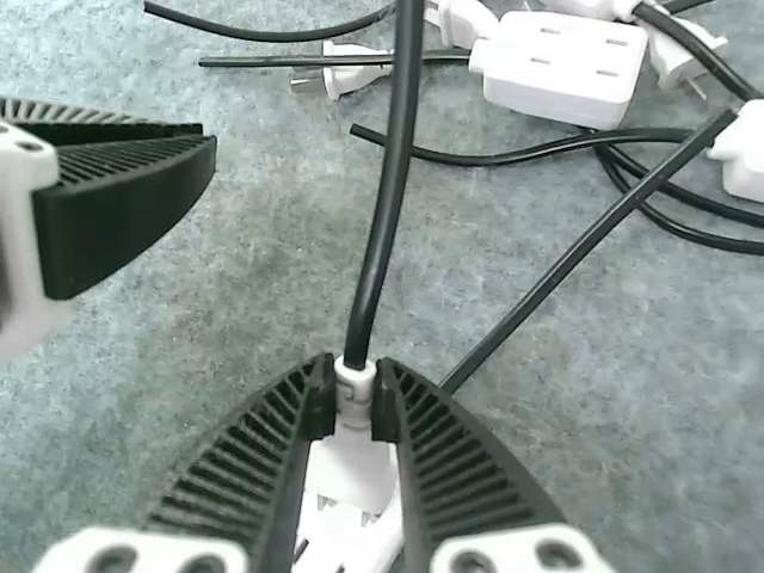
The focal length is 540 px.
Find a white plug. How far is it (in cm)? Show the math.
Location: (566, 68)
Edge pixels: (473, 49), (635, 81)
Size in the image = √((635 − 473)² + (81 − 49)²) = 165 px
Real size ≈ 5.6 cm
Distance = focal length × real size ÷ size in the image = 540 × 5.6 ÷ 165 = 18.3 cm
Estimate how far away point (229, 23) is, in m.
0.262
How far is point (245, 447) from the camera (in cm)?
9.6
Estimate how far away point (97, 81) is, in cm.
26.1
